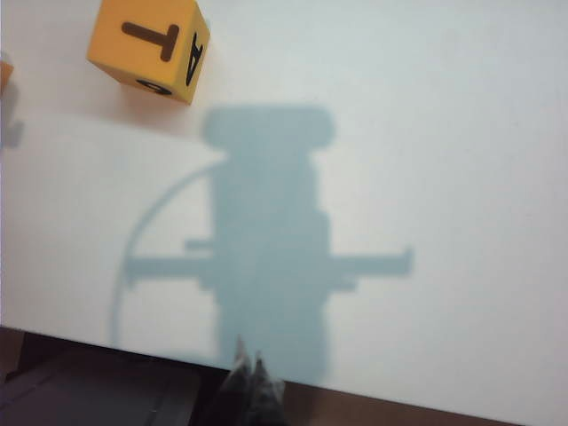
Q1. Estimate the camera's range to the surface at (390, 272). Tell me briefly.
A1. The camera is 0.29 metres from the surface at (390, 272).

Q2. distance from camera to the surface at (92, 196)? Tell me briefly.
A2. Approximately 0.28 metres.

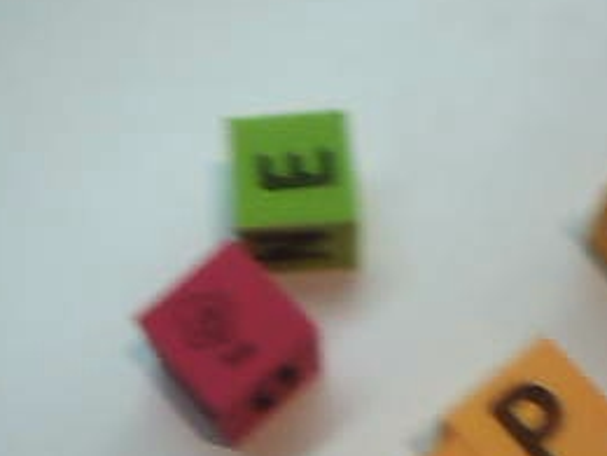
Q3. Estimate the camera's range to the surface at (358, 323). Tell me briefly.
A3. The camera is 0.45 metres from the surface at (358, 323).

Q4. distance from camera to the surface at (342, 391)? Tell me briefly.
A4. Approximately 0.44 metres.

